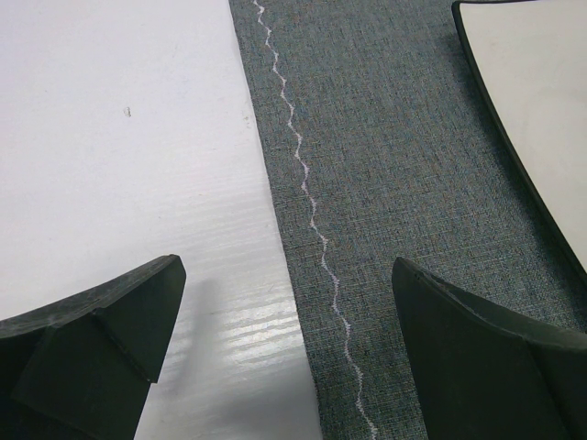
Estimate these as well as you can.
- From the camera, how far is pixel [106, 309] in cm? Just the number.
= 9.3
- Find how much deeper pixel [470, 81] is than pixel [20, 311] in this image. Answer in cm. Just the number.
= 5.1
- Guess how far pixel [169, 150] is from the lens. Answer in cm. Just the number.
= 20.7
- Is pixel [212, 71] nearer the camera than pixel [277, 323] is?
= No.
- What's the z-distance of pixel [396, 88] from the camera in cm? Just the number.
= 22.3
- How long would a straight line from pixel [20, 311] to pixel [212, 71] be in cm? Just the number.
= 17.1
